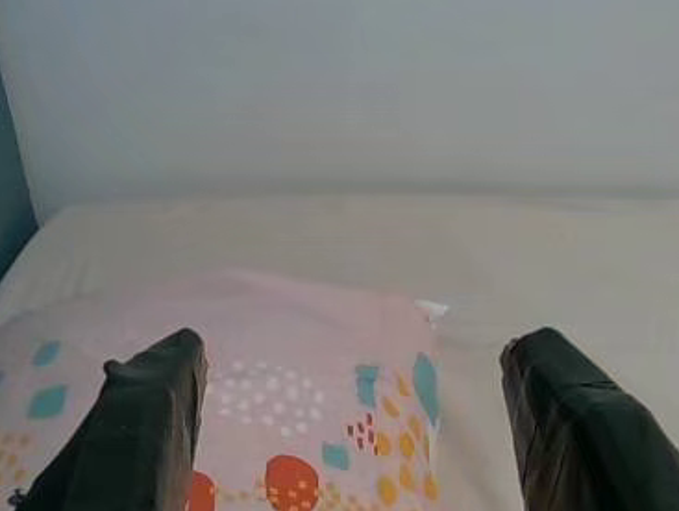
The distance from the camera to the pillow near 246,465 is 366 millimeters.
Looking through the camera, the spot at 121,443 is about 73 millimeters away.
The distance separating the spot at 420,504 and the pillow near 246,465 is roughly 101 millimeters.
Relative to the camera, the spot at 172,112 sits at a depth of 794 millimeters.
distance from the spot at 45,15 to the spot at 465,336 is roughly 513 millimeters
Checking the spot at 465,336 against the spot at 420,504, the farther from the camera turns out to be the spot at 465,336.
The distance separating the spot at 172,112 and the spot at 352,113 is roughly 192 millimeters.
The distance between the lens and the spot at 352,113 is 811 millimeters.
